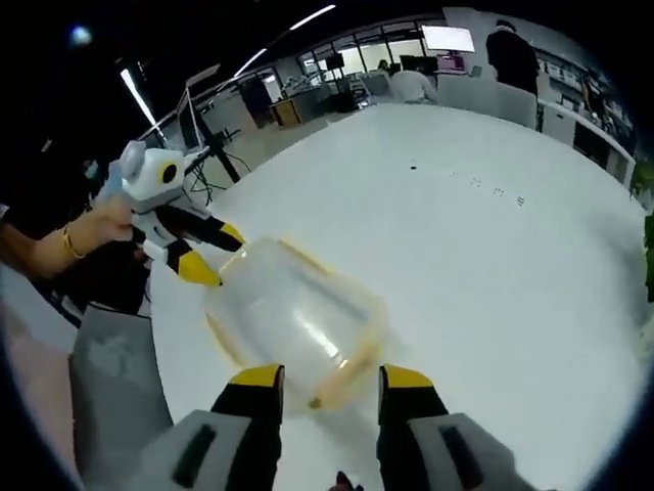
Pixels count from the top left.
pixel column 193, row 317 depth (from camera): 29.9 cm
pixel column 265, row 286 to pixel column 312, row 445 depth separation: 12.6 cm
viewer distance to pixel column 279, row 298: 27.0 cm
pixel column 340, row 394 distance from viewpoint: 17.4 cm
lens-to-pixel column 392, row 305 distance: 21.7 cm
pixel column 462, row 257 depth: 22.2 cm
